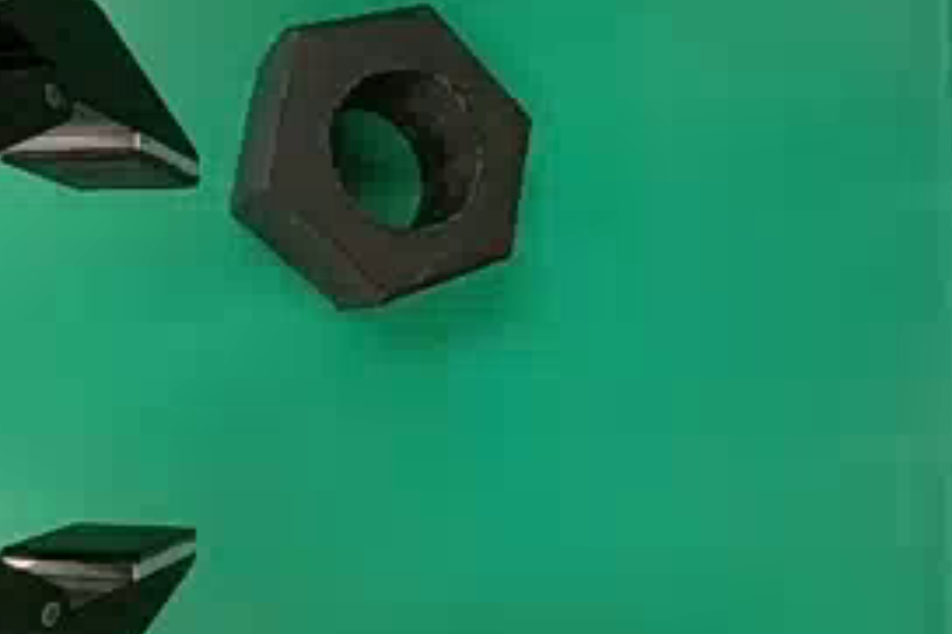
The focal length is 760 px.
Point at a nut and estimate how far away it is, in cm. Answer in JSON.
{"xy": [386, 61], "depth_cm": 23.2}
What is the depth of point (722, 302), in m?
0.37
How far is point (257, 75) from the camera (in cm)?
24.8
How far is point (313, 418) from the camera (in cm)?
27.4
